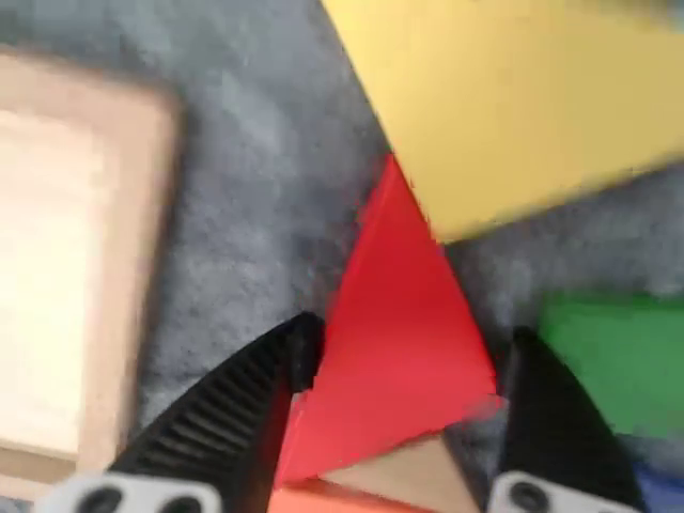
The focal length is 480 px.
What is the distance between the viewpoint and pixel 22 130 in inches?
3.88

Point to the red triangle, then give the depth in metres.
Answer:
(399, 267), 0.103 metres

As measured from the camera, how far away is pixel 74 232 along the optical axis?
108mm

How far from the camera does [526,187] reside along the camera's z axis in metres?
0.088

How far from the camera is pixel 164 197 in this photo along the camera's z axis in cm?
10.1

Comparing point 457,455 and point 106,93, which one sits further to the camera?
point 457,455

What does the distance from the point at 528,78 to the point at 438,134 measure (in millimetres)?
17

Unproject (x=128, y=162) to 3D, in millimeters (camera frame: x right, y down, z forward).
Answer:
(-43, -18, 93)

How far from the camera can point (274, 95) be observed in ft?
0.317

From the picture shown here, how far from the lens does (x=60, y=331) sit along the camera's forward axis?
0.119 meters

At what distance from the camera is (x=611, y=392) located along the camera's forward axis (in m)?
0.116

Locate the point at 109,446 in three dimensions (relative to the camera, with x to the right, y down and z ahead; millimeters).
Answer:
(-63, 49, 125)

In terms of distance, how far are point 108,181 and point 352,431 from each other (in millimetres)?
84

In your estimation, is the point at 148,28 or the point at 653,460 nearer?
the point at 148,28

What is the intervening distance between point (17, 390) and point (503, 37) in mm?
142

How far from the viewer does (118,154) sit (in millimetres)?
93

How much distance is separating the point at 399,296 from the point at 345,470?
6.1cm

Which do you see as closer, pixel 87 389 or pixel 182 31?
pixel 182 31
